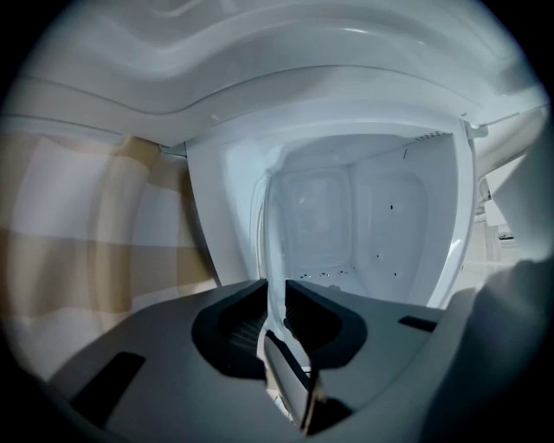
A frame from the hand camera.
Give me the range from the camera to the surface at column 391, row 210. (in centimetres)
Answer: 17.1 centimetres.
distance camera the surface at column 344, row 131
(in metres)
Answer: 0.070 metres.
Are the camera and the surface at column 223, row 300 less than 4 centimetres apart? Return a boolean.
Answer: False
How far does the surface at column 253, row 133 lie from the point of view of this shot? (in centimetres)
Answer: 6.7 centimetres.
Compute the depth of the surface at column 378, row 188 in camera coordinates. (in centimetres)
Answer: 19.3 centimetres.
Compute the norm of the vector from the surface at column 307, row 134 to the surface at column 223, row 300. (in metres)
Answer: 0.115 metres.
